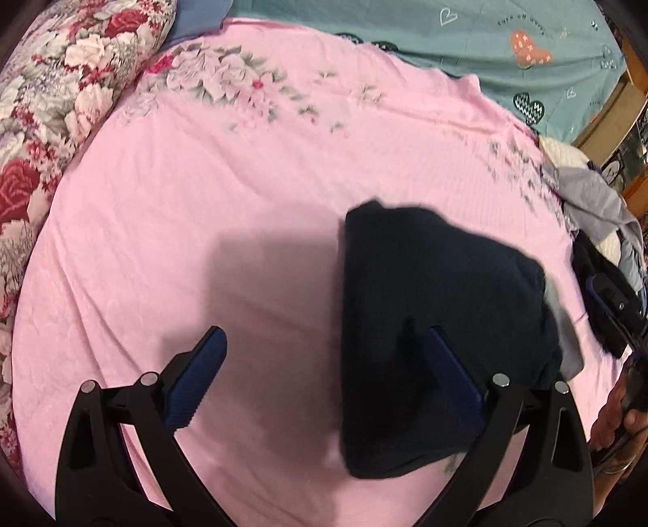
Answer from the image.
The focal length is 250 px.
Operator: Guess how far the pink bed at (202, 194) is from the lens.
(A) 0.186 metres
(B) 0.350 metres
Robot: (A) 0.186 metres
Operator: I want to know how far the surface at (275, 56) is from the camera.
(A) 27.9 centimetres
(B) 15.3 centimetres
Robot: (A) 27.9 centimetres
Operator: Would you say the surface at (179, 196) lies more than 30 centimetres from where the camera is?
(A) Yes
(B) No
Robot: (B) No
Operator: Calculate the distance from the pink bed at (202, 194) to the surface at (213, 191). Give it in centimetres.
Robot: 1.0 centimetres.
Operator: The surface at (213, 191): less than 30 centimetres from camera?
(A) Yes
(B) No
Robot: (A) Yes
